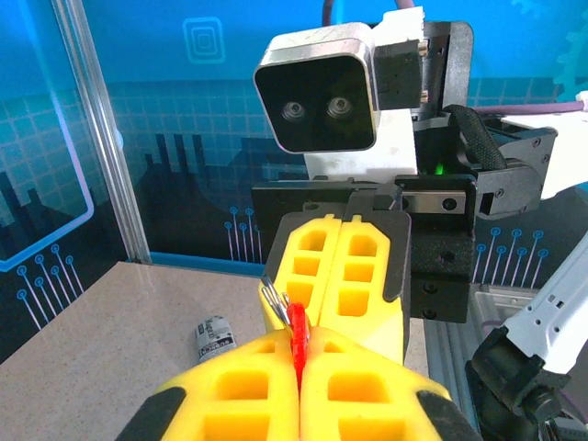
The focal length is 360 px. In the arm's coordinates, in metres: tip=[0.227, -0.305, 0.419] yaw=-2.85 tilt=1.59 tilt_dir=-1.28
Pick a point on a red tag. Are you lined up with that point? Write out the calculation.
Red tag: at (297, 314)
Where the gripper would land if lowered vertically: (298, 351)
Error right in the picture ≈ 0.000 m
Error up in the picture ≈ -0.005 m, after correcting for the viewing angle (in raw pixels, the point is above the landing spot)
Picture right, in the arm's axes = (cos(yaw), sin(yaw)) = (cos(-2.85), sin(-2.85)) = (-0.958, -0.287)
Picture up, in the arm's axes = (-sin(yaw), cos(yaw)) = (0.287, -0.958)
Move = error right · picture right + error up · picture up = 0.000 · (-0.958, -0.287) + (-0.005) · (0.287, -0.958) = (-0.001, 0.005) m
Goal = tip + move = (0.227, -0.305) + (-0.001, 0.005) = (0.226, -0.300) m
Length of the move = √((-0.001)² + 0.005²) = 0.005 m
Lined up (within 0.02 m)? 0.005 < 0.02, so yes
